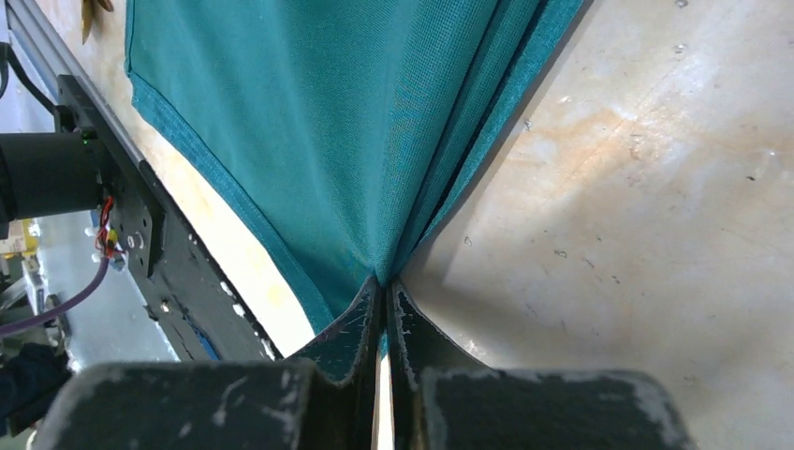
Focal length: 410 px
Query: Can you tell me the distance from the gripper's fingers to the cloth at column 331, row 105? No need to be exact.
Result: 0.07 m
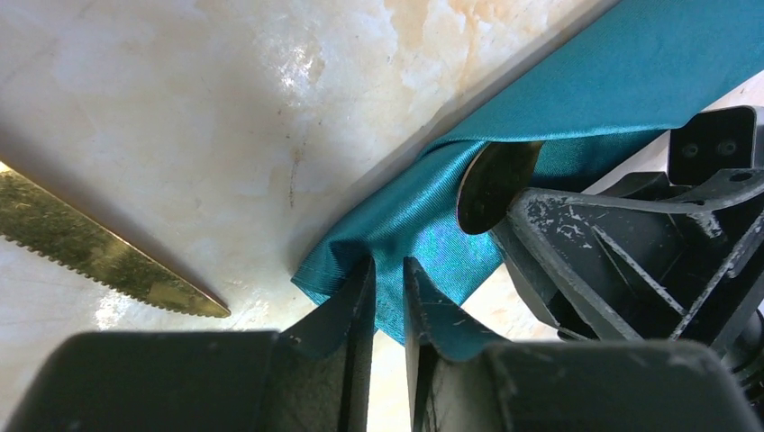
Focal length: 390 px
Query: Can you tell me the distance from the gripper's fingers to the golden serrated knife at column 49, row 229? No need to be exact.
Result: 0.10 m
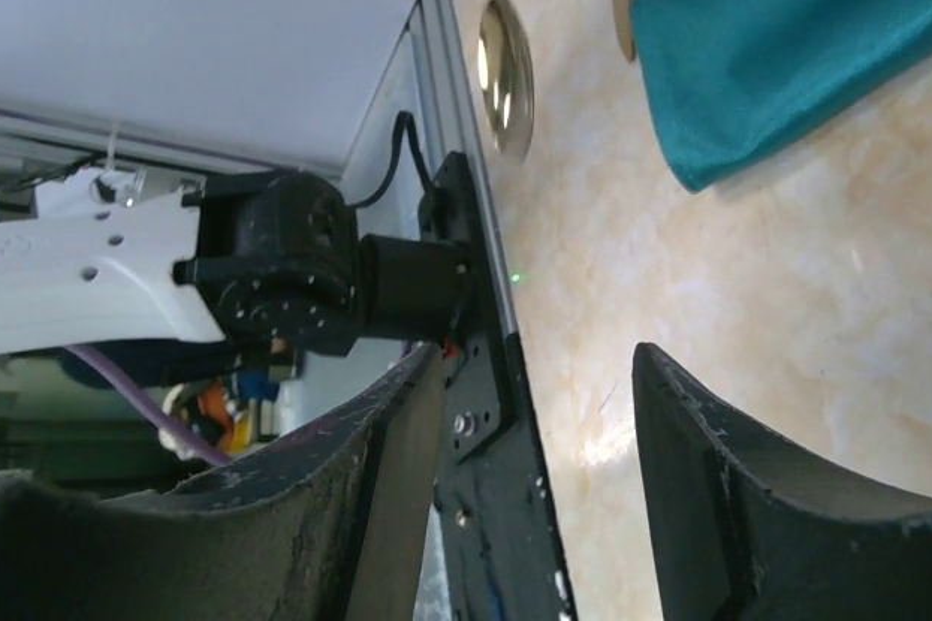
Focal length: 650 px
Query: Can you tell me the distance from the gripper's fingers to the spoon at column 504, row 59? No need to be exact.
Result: 0.31 m
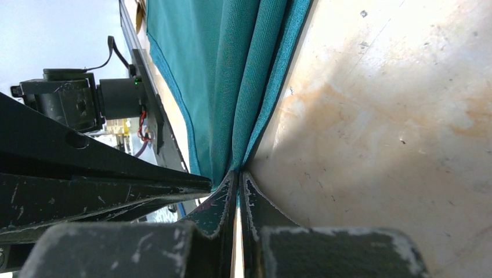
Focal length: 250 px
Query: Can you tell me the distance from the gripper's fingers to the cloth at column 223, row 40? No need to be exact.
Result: 0.07 m
